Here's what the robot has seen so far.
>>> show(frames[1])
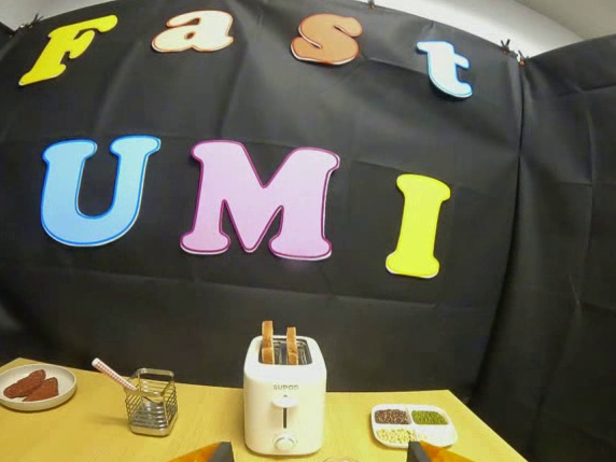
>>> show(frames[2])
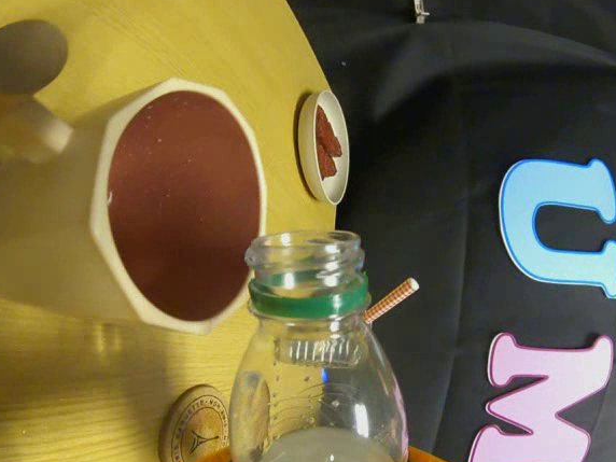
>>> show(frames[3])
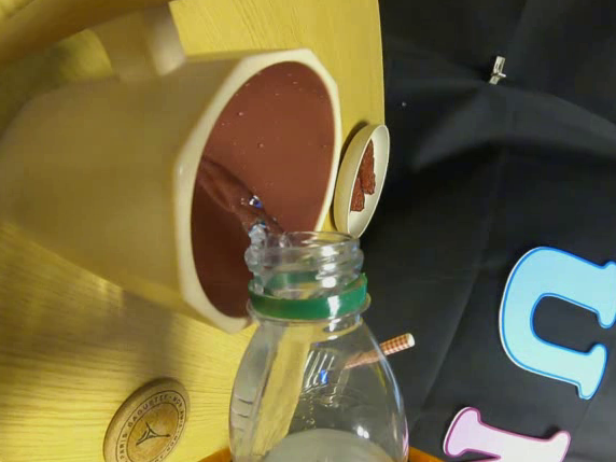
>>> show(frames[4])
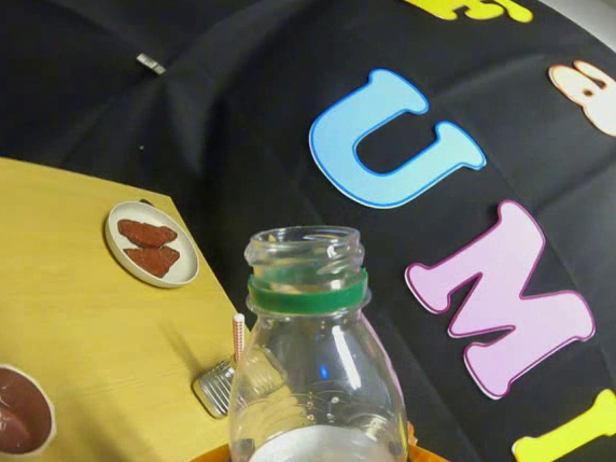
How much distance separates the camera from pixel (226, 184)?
I'd estimate 795 mm.
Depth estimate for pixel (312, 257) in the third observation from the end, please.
The depth is 81 mm.
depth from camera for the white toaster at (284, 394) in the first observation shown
Looks like 419 mm.
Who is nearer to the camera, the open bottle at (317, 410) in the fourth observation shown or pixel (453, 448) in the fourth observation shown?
Closer: the open bottle at (317, 410) in the fourth observation shown
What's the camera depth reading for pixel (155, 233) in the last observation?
Roughly 660 mm from the viewpoint.
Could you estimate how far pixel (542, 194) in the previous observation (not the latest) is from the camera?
694 mm, roughly.
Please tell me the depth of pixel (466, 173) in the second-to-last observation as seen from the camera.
Somewhere near 754 mm.
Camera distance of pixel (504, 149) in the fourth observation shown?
Approximately 640 mm.
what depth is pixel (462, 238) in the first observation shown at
Its depth is about 888 mm.
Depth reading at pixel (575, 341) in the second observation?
Depth: 516 mm.
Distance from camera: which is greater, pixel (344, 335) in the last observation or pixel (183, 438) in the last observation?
Pixel (183, 438) in the last observation is more distant.
